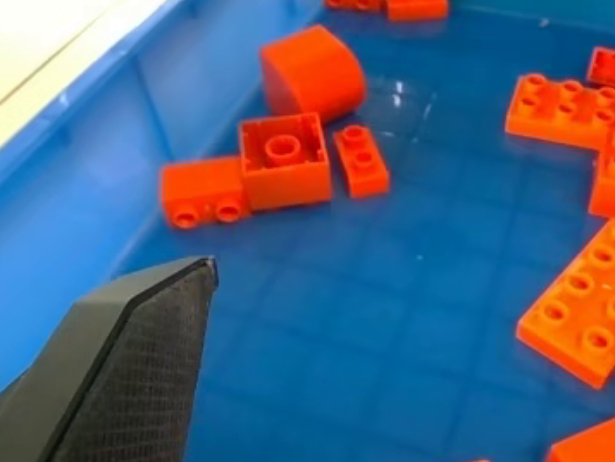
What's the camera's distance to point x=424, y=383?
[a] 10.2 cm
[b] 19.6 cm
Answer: b
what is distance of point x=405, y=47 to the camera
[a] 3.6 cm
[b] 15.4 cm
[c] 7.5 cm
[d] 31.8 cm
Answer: d
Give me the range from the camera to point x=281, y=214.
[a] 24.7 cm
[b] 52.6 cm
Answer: a
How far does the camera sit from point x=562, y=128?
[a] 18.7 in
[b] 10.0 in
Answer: b
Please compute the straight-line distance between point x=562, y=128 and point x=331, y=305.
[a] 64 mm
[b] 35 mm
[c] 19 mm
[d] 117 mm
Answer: d
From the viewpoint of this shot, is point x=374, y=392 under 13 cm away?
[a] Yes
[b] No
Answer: b
